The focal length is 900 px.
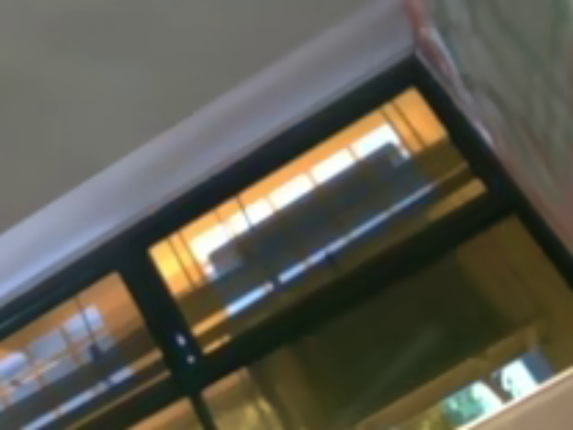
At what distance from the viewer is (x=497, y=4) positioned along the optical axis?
2.245 m

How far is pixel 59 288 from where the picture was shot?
11.338 ft

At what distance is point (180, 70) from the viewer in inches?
121.73

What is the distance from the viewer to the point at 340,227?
11.140ft

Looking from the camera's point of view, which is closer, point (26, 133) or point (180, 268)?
point (26, 133)

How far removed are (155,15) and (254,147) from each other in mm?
747

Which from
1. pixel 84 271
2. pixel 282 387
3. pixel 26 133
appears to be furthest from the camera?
pixel 84 271

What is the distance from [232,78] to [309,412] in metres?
1.207

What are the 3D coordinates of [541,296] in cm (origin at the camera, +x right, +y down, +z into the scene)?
(83.6, 27.6, 315.9)

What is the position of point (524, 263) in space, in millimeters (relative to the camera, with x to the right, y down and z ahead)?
(792, 168, 3203)

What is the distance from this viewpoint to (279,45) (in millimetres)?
3163

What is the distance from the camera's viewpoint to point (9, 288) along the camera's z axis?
11.073 feet

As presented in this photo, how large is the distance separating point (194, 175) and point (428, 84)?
3.020 ft

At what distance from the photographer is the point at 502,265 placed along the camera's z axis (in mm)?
3217

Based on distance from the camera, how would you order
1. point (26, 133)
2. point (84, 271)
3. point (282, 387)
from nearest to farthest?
point (26, 133) < point (282, 387) < point (84, 271)

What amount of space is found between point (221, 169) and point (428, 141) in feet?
2.530

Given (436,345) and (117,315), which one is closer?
(436,345)

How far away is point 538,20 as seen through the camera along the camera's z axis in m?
2.037

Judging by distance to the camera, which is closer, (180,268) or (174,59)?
(174,59)

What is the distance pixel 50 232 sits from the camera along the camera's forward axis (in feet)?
10.549

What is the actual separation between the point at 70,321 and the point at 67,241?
350mm

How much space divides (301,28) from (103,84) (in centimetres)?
70.8

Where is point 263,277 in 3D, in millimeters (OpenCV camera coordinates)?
(-98, 235, 3395)
